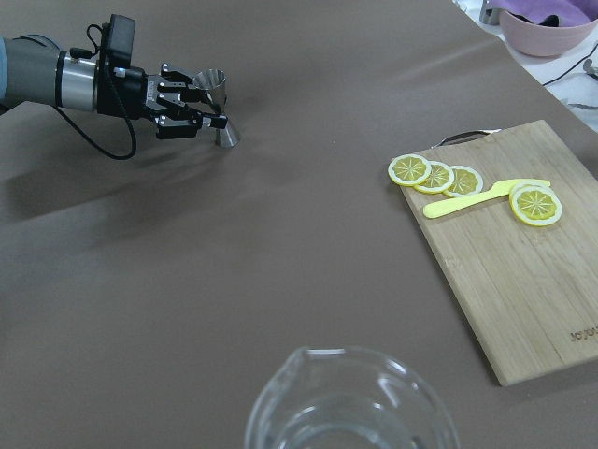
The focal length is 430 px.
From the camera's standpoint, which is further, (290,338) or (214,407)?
(290,338)

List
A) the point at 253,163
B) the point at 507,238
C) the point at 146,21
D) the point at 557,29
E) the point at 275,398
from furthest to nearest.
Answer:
the point at 146,21 > the point at 557,29 > the point at 253,163 > the point at 507,238 > the point at 275,398

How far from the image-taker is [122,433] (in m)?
0.46

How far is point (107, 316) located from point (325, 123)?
17.05 inches

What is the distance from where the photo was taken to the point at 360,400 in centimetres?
44.7

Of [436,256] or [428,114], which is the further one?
[428,114]

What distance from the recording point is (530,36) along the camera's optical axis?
836mm

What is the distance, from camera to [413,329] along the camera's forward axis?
0.49m

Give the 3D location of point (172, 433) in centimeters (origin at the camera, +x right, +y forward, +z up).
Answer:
(-13.4, 45.4, -22.1)

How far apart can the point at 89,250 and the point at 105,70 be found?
24.4 cm

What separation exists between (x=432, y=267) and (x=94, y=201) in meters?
0.50

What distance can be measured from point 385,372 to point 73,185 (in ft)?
1.80

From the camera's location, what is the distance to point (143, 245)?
1.976 feet

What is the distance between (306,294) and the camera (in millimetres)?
533

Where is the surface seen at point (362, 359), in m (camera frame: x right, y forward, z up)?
(0.068, 0.474, -0.150)

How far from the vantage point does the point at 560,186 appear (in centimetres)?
56.7

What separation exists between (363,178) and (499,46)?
395mm

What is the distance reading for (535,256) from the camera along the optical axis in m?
0.51

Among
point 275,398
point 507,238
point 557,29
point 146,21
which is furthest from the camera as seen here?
point 146,21

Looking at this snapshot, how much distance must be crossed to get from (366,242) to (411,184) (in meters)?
0.10

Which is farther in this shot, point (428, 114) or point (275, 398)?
point (428, 114)

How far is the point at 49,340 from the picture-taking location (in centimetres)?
53.1

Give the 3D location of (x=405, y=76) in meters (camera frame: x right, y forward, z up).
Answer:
(0.185, 0.762, 0.259)
